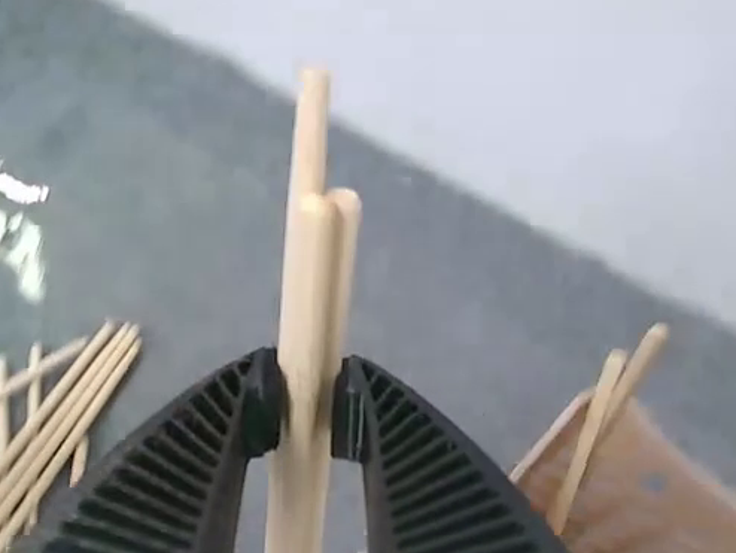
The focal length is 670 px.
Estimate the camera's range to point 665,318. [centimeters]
About 46.6 cm from the camera.
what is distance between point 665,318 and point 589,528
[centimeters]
22.0 cm
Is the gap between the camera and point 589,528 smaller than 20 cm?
No.
